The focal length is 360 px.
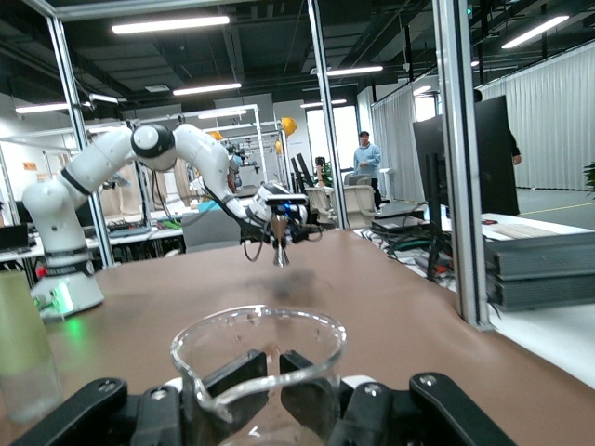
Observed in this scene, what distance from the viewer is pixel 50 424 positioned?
88mm

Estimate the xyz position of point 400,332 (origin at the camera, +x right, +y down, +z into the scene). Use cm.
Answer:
(19.0, 20.3, 67.7)

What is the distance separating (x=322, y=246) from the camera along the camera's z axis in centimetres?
150.5

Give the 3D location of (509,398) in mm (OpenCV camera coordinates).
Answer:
(272, 226, 462)

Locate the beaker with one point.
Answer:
[257, 376]

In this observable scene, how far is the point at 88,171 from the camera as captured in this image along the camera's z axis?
1064 millimetres

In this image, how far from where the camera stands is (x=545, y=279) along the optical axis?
0.706 meters

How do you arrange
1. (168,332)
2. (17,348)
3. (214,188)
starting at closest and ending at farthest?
(17,348), (168,332), (214,188)

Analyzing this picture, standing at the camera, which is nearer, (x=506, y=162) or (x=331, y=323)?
(x=331, y=323)

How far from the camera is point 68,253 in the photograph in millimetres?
1033

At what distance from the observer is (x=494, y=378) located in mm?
503

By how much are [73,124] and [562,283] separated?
1.861 meters

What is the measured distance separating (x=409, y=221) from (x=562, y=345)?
3.251ft

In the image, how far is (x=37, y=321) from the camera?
22.55 inches

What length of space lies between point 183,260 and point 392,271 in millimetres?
989

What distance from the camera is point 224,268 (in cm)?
136.3

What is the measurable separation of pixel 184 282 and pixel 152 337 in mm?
455

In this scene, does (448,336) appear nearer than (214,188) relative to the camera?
Yes
